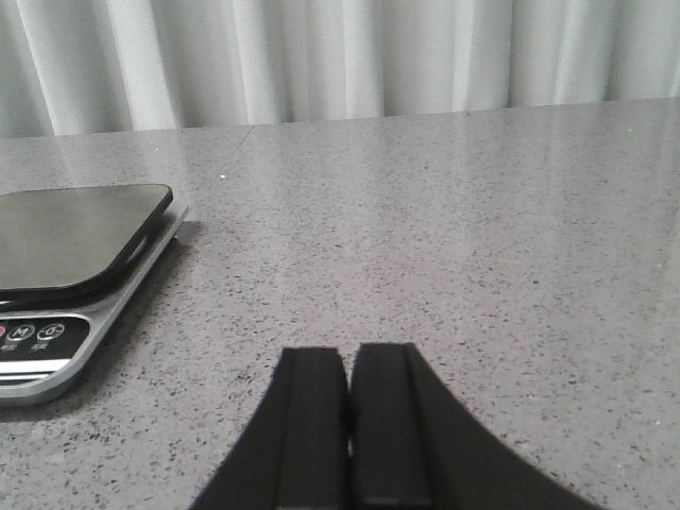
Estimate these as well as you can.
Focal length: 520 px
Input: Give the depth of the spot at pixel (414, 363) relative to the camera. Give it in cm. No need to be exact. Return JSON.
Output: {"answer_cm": 10}
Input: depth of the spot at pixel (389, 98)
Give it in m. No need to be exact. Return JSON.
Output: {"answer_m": 0.71}
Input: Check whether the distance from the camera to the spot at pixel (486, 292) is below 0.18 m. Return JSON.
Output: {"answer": false}
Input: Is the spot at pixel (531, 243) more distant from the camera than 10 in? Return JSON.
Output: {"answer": true}
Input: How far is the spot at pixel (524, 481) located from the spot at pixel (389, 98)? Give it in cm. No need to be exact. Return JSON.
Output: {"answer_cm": 69}
